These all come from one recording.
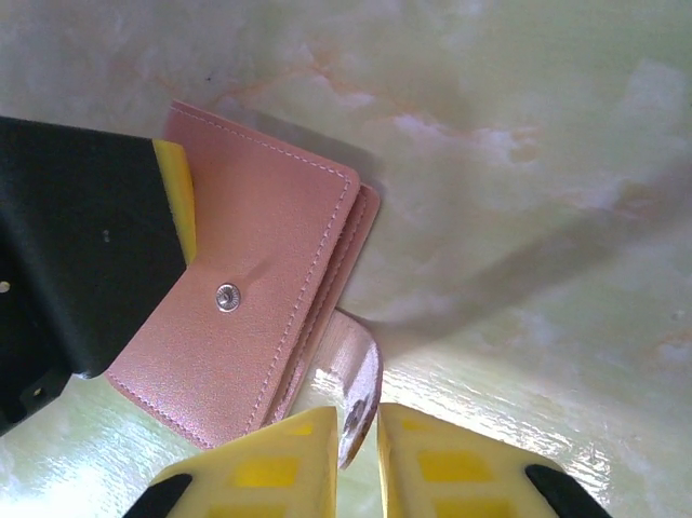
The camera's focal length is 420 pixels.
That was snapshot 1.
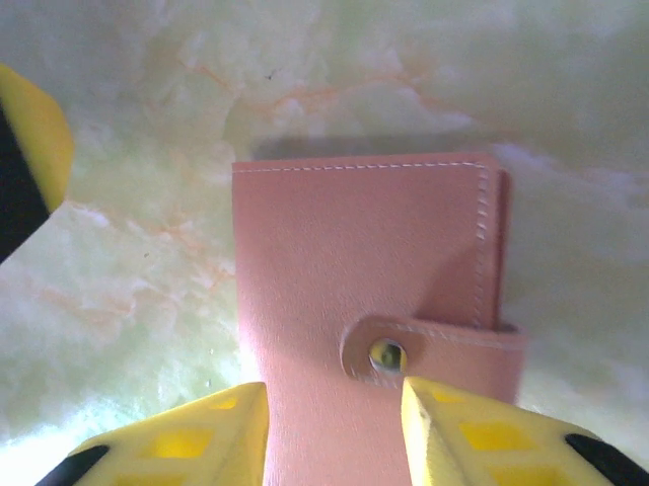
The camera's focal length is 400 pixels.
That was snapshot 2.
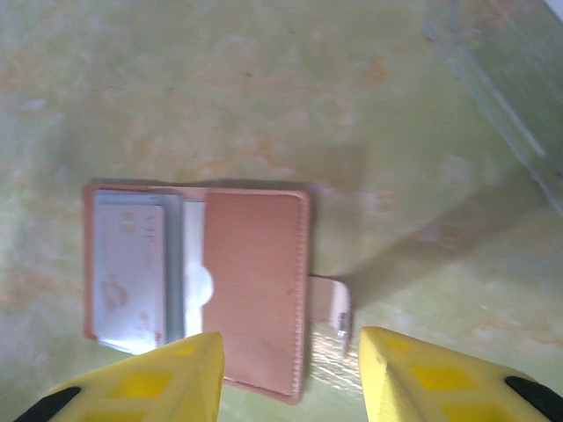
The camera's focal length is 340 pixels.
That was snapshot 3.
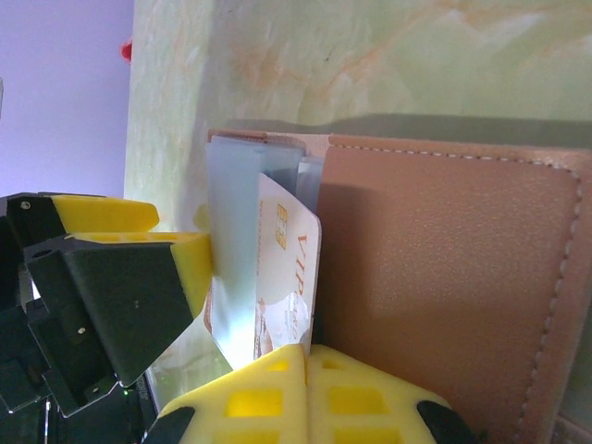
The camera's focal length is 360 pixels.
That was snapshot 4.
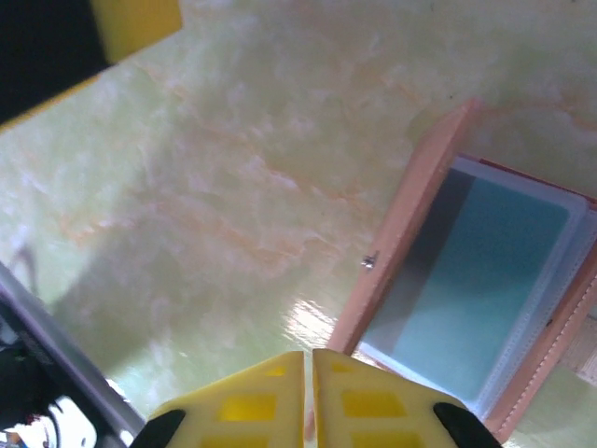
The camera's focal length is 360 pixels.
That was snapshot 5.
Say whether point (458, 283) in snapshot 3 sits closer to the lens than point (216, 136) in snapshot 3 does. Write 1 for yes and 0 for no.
1
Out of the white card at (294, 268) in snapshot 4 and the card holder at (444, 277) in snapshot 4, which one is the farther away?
white card
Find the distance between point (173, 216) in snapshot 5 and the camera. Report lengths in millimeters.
237
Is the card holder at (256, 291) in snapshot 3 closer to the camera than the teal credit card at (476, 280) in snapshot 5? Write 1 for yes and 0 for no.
0
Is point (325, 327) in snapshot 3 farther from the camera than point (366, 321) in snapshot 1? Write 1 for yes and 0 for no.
1
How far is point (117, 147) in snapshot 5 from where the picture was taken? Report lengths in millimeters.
263
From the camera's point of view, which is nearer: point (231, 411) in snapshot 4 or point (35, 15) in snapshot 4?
point (231, 411) in snapshot 4
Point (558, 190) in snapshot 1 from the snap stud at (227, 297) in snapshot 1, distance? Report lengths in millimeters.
108
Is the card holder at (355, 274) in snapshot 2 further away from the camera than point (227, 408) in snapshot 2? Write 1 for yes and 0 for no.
1
